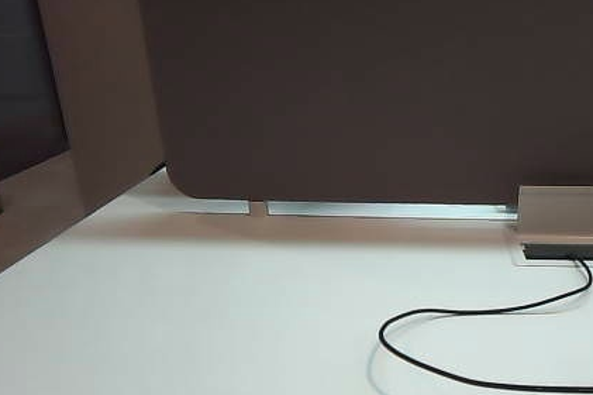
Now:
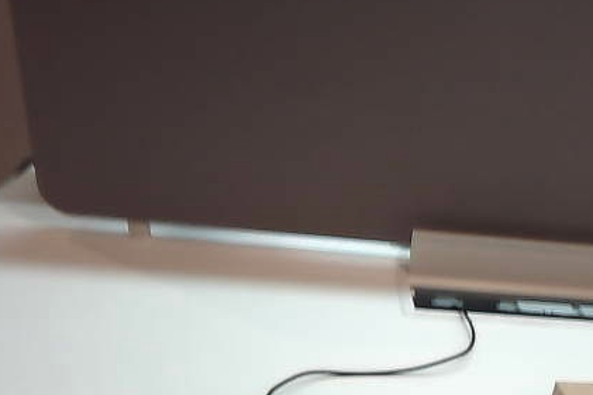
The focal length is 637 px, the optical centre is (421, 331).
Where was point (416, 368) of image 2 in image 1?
[531, 305]
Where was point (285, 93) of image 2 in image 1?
[388, 59]
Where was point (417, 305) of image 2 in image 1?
[528, 256]
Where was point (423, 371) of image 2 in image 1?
[538, 308]
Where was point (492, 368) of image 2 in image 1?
out of view
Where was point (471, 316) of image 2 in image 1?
[586, 262]
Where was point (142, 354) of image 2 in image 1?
[267, 303]
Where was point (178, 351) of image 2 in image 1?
[298, 300]
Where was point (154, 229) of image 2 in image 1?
[271, 208]
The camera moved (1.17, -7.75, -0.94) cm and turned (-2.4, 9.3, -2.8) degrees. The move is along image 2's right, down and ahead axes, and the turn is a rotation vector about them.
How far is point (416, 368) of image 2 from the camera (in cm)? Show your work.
Same point in image 1: (531, 305)
Lens distortion: small
Without the rotation = (531, 305) rotated by (2.4, -9.3, 2.8) degrees = (428, 282)
Parallax in y = 282 - 368 = -86 px
Pixels from centre = 282 - 331 = -49 px
Depth = (focal length * move down - pixels from centre * move ahead) / parallax = (637 * (-7.75) - (-49) * (-0.94)) / (-86) = (-4936.75 - 46.06) / (-86) = -4982.81 / (-86) = 57.9 cm
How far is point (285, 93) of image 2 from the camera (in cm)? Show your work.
Same point in image 1: (388, 59)
Lens distortion: small
Without the rotation = (388, 59) rotated by (2.4, -9.3, 2.8) degrees = (296, 17)
Parallax in y = 17 - 93 = -76 px
Pixels from centre = 17 - 331 = -314 px
Depth = (focal length * move down - pixels from centre * move ahead) / parallax = (637 * (-7.75) - (-314) * (-0.94)) / (-76) = (-4936.75 - 295.16) / (-76) = -5231.91 / (-76) = 68.8 cm
